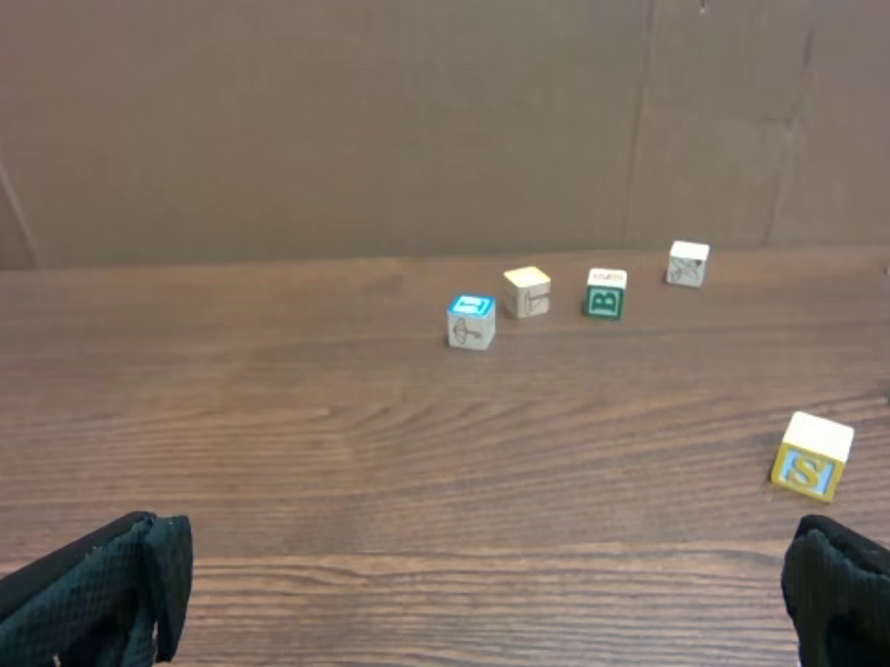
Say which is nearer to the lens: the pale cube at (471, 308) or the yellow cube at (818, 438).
the yellow cube

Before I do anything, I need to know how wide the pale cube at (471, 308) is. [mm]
36 millimetres

